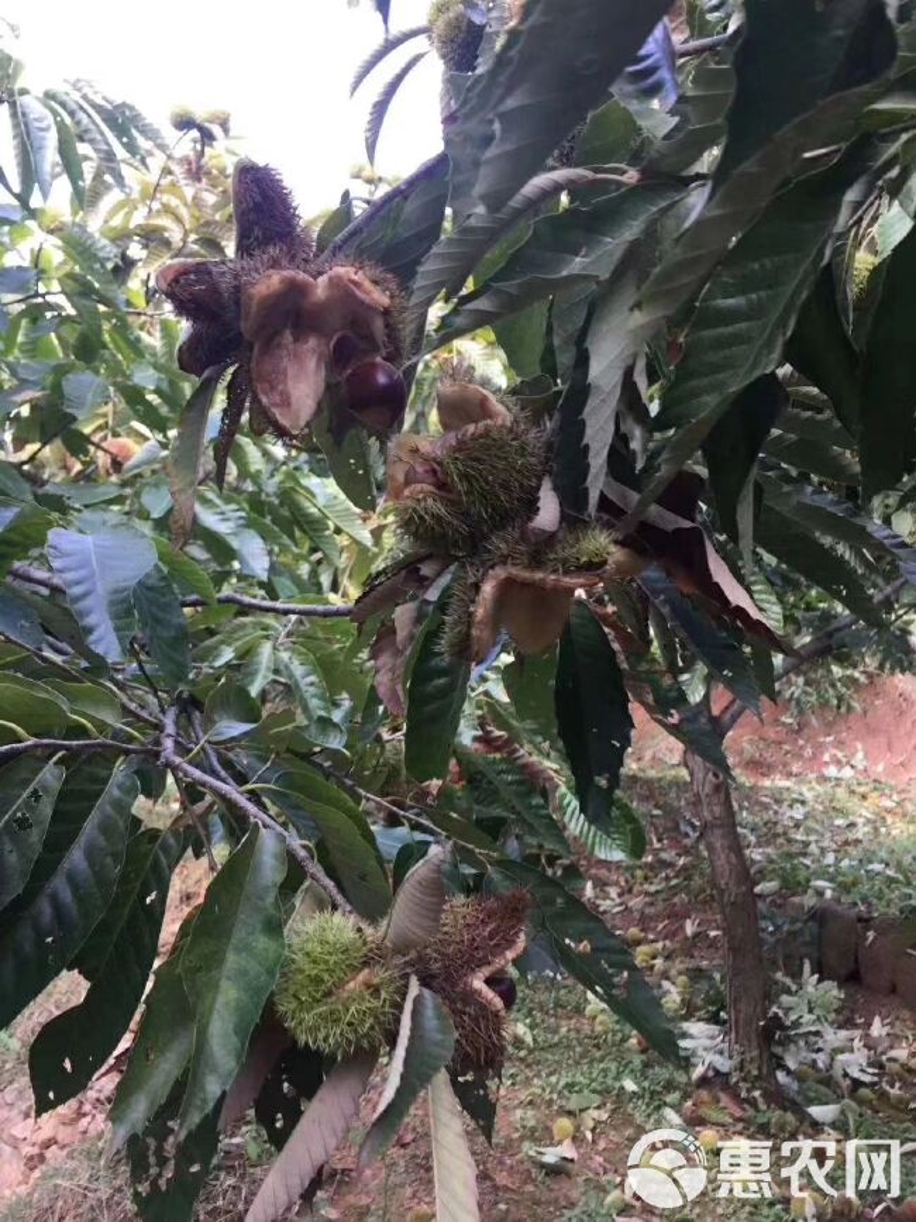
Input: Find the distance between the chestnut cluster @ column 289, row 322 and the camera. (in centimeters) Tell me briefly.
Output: Along the camera's viewing axis, the chestnut cluster @ column 289, row 322 is 51.5 cm out.
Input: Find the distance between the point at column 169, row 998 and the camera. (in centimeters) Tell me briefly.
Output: Along the camera's viewing axis, the point at column 169, row 998 is 51.1 cm out.
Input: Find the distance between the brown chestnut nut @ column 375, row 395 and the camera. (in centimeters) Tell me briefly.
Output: Along the camera's viewing axis, the brown chestnut nut @ column 375, row 395 is 51.8 cm out.
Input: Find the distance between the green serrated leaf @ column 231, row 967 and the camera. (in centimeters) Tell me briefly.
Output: Along the camera's viewing axis, the green serrated leaf @ column 231, row 967 is 49.4 cm out.
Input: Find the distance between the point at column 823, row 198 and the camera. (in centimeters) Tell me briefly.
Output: Along the camera's viewing axis, the point at column 823, row 198 is 40.8 cm out.
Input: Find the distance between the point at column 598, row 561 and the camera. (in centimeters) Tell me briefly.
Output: Along the camera's viewing axis, the point at column 598, row 561 is 45.8 cm out.
